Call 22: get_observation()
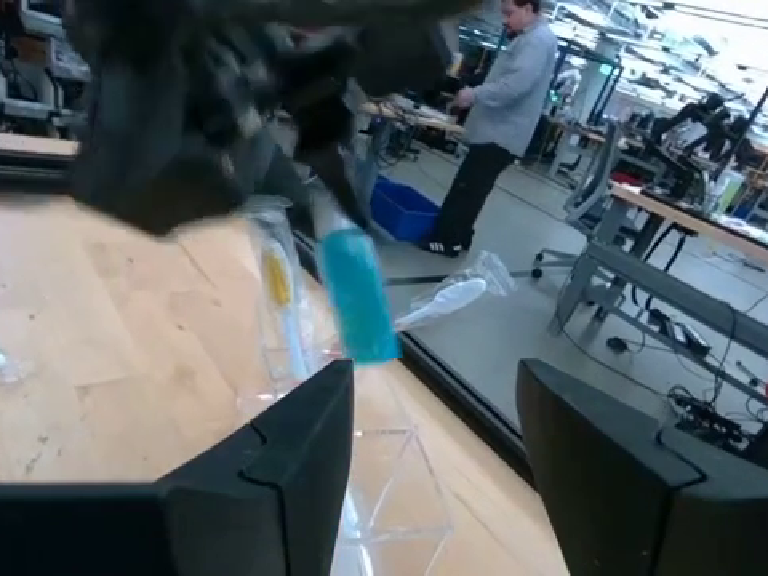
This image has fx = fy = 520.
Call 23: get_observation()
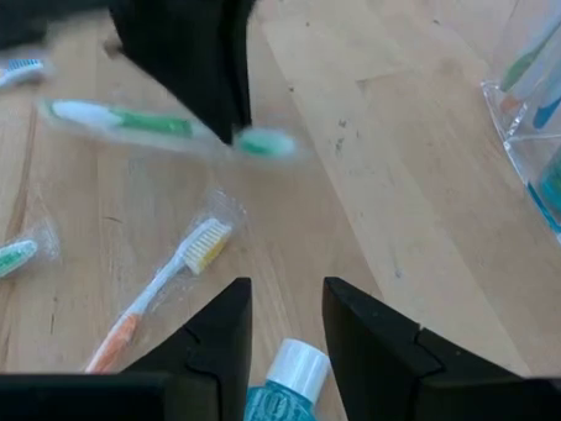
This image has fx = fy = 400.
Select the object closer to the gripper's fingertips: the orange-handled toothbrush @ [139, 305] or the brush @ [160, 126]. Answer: orange-handled toothbrush
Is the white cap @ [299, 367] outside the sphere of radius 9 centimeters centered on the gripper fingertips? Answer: No
